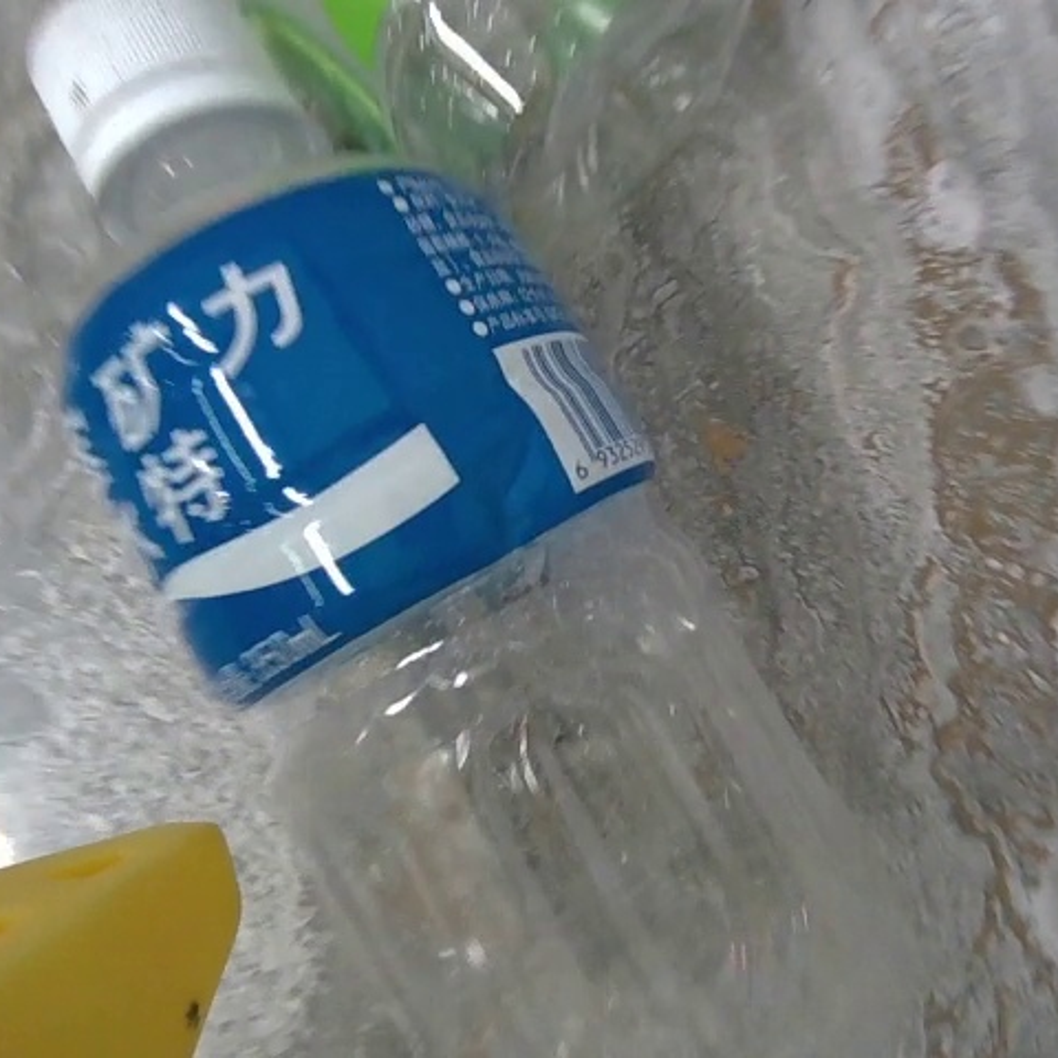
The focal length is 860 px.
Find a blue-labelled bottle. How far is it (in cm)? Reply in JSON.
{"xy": [355, 441], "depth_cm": 8.7}
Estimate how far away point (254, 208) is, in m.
0.091
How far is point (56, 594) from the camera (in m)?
0.143
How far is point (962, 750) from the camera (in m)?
0.157
